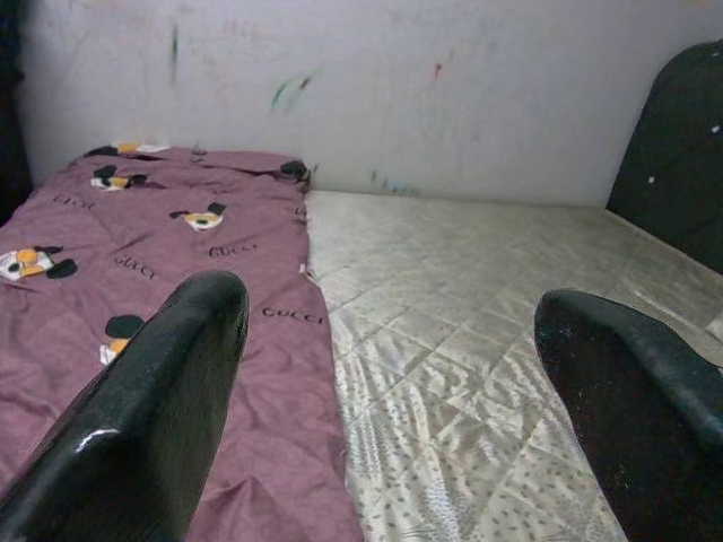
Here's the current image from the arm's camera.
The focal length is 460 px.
> what depth is point x=22, y=61 at
116.1 centimeters
> I need to know which is nearer the camera, point x=238, y=37 or point x=50, y=394.
Point x=50, y=394
> Which is the more distant of point x=133, y=212 and point x=226, y=61?
Point x=226, y=61
> Camera-to-point x=303, y=455 range?
50.1 centimeters
> What's the range from the camera to point x=663, y=238?
138.9 centimeters
> Between point x=22, y=61 and point x=133, y=212, what's the distance?
54.8 centimeters
